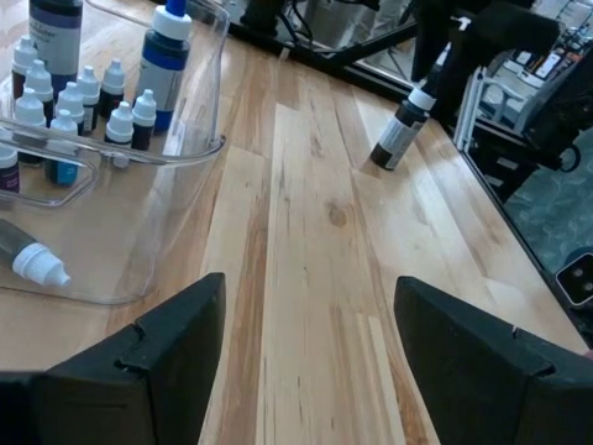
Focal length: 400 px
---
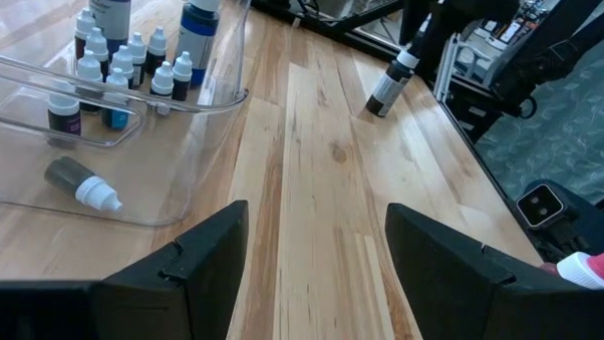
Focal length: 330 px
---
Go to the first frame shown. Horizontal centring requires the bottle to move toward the right.
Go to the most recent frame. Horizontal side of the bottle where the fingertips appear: right
